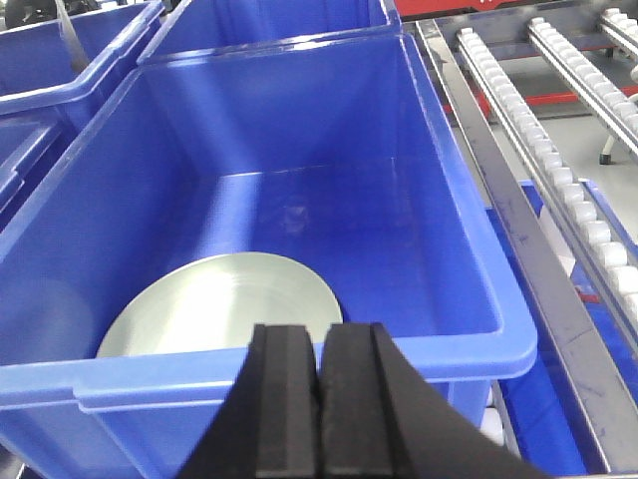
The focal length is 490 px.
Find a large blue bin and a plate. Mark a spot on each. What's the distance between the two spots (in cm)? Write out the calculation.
Large blue bin: at (315, 155), depth ≈ 69.8 cm
Plate: at (204, 306), depth ≈ 49.8 cm
Difference across the image ≈ 21.2 cm
Depth difference = 69.8 - 49.8 = 20.0 cm
Distance = √(difference across the image² + depth difference²) = √(21.2² + 20.0²) = 29.1 cm
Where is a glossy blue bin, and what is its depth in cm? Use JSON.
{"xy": [38, 80], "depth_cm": 85.6}
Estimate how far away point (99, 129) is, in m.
0.507
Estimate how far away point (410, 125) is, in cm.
53.1
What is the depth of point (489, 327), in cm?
26.9
